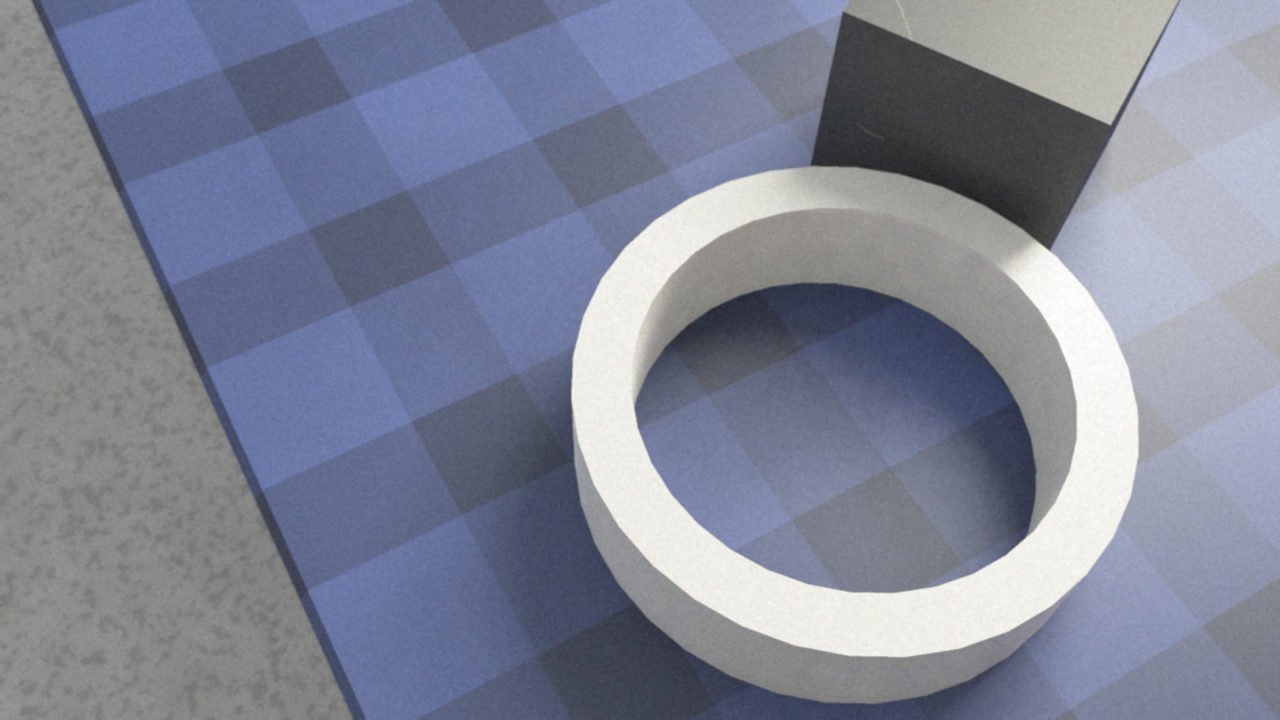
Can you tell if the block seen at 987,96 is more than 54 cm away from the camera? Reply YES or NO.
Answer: NO
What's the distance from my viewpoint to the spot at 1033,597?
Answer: 19.4 cm
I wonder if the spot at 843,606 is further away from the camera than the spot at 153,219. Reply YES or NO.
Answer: NO
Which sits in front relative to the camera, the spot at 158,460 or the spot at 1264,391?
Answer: the spot at 1264,391
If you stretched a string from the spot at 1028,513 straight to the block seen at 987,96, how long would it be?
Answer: 7.5 cm
